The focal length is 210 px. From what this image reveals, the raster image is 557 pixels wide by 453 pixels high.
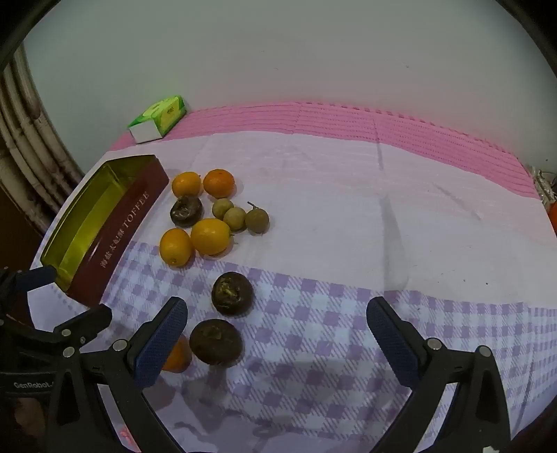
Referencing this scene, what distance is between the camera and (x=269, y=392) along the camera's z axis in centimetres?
13.7

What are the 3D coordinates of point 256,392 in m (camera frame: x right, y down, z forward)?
(-0.017, 0.124, 0.138)

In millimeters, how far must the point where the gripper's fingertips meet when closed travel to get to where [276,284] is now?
64

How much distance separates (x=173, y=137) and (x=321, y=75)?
1.146 feet

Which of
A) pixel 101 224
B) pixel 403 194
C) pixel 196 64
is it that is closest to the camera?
pixel 403 194

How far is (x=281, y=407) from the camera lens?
0.130m

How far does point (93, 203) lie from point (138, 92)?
384 millimetres

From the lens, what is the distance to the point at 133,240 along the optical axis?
0.794 ft

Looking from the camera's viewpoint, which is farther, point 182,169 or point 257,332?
point 182,169

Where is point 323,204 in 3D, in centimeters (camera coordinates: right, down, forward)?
(5.4, -3.7, 24.3)

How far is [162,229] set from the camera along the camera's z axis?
0.247 metres

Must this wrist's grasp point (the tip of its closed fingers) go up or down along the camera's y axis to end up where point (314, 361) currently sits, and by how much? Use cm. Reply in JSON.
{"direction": "down", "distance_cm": 6.4}

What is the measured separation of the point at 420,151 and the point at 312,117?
21.5 centimetres

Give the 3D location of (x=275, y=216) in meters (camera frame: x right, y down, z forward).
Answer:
(-0.002, -0.022, 0.239)

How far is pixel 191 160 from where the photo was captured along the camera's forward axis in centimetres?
33.1

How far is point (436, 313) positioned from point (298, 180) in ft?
0.736

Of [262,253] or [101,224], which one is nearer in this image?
[262,253]

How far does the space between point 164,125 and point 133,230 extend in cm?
30.4

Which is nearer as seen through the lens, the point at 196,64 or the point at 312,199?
the point at 312,199

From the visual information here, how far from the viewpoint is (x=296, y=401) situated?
131mm

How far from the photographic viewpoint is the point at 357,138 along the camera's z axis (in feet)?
1.053

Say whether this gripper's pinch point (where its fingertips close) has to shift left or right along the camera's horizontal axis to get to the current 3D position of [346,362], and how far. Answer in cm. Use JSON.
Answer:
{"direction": "right", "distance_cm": 5.5}

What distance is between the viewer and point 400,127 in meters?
0.338

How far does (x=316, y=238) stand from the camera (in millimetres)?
217

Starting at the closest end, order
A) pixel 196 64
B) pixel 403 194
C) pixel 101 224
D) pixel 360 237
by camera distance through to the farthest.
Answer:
pixel 360 237
pixel 403 194
pixel 101 224
pixel 196 64

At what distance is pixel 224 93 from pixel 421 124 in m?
0.462

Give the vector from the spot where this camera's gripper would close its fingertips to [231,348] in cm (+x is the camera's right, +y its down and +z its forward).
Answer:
(-3.4, 4.4, 0.8)
